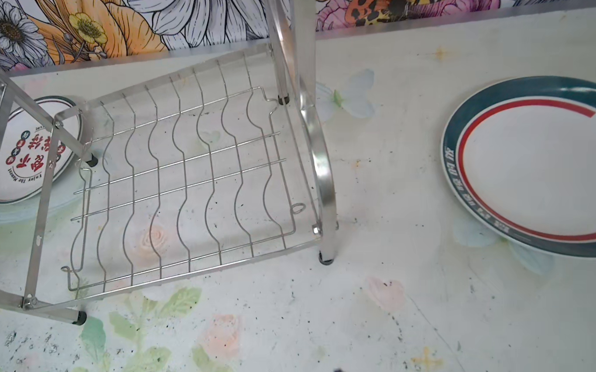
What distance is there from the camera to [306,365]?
285mm

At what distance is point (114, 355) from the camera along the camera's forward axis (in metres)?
0.288

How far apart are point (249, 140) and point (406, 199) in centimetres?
20.8

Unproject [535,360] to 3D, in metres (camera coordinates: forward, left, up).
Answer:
(0.288, -0.205, -0.145)

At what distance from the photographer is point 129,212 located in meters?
0.371

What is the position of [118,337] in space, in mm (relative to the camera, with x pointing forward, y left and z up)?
(297, 211, -166)

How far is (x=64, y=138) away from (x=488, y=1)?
631mm

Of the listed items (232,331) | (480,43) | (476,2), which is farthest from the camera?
(476,2)

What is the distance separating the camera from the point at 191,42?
0.528 m

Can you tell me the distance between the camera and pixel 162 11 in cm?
48.6

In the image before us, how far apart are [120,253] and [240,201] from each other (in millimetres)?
172

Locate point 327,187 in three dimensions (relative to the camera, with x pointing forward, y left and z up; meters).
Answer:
(0.224, -0.019, -0.002)

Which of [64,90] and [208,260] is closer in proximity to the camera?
[208,260]

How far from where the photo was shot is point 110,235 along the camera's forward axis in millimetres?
356

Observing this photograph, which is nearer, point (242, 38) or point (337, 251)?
point (337, 251)

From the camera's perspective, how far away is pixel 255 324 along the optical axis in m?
0.303

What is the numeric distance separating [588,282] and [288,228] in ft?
0.920

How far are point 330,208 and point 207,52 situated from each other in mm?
416

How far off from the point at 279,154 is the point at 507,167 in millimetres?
253

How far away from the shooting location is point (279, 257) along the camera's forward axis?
1.102 ft

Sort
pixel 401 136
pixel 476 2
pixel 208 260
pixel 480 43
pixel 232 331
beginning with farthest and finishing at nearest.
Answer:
pixel 476 2, pixel 480 43, pixel 401 136, pixel 208 260, pixel 232 331

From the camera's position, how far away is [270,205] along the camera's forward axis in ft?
1.199

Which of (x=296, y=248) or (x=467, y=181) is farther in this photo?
(x=467, y=181)
